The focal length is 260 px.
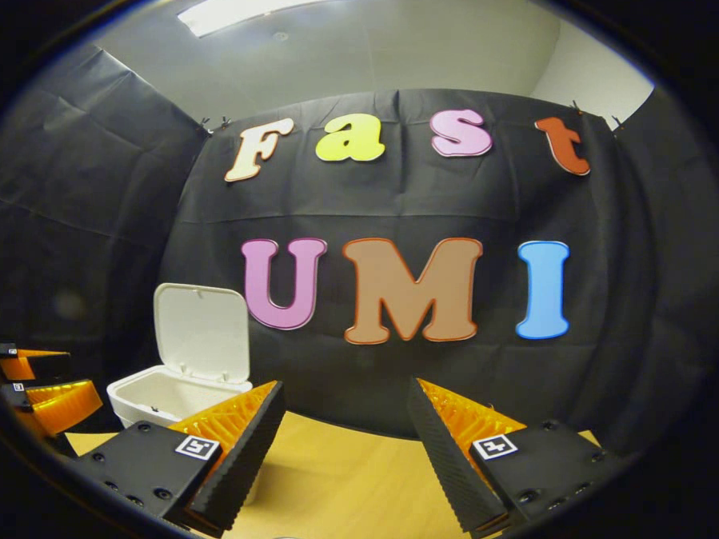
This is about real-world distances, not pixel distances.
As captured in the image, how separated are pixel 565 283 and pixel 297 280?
729 mm

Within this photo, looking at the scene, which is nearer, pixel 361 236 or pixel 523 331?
pixel 523 331

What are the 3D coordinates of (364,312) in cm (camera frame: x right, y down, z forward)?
(1.4, 12.4, 67.6)

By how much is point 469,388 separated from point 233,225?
903 millimetres

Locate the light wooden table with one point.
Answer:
(349, 488)

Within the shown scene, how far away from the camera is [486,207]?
61.3 cm

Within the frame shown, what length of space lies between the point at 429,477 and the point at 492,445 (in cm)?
55.6

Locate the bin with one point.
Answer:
[157,391]

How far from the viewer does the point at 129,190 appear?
70.7cm

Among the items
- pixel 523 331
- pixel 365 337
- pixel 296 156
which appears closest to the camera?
pixel 523 331

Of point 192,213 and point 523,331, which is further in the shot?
point 192,213

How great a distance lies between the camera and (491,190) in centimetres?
61.4

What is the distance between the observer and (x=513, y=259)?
573 mm

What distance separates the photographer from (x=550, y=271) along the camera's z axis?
53.1 cm

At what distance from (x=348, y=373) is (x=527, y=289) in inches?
20.90

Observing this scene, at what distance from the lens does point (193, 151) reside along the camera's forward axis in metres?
0.912

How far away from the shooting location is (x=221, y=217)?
823 mm

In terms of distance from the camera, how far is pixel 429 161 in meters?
0.700

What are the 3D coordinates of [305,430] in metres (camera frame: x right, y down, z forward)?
(-0.145, 0.514, 0.600)
